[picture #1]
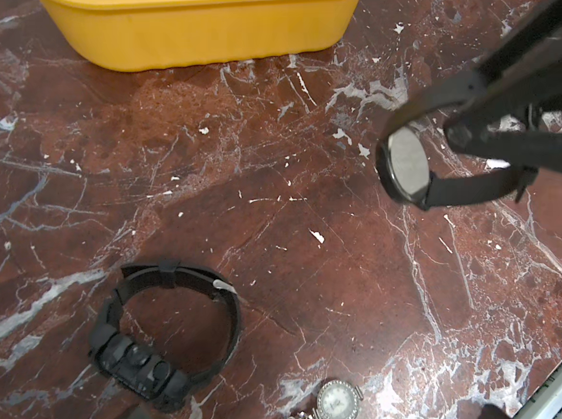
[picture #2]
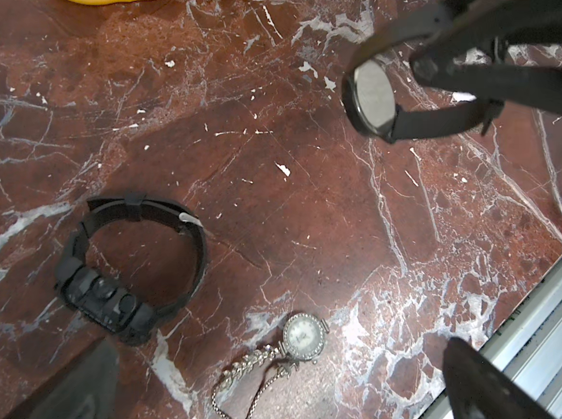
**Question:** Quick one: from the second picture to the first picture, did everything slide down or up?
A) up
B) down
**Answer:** B)

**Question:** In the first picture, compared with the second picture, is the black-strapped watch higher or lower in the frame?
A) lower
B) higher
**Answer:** A)

